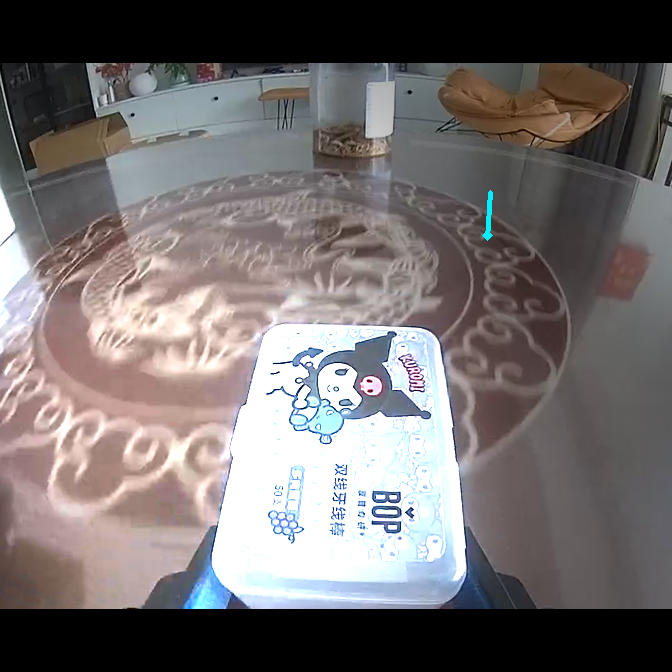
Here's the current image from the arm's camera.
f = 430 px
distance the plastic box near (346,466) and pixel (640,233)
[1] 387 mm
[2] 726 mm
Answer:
1
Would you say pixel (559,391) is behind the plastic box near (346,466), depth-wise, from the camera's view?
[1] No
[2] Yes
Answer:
2
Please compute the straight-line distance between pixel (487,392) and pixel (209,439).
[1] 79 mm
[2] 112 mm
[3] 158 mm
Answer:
2
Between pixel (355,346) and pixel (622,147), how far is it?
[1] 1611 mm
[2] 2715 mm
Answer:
2
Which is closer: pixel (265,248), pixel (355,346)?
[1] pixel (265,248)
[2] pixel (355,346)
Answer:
2
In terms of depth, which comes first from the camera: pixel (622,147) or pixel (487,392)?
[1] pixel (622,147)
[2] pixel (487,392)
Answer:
2
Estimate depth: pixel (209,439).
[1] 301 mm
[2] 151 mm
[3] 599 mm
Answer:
2
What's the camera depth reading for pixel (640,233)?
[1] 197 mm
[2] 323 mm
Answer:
2
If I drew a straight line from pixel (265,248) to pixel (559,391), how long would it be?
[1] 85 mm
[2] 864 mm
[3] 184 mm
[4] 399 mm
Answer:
3
